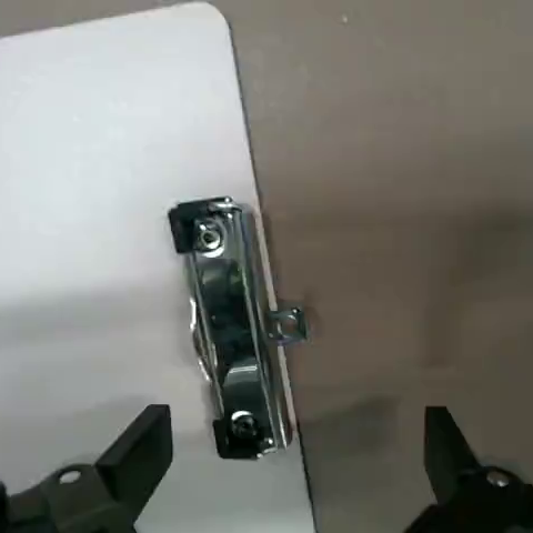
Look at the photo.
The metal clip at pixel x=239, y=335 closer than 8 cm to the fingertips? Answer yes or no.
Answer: yes
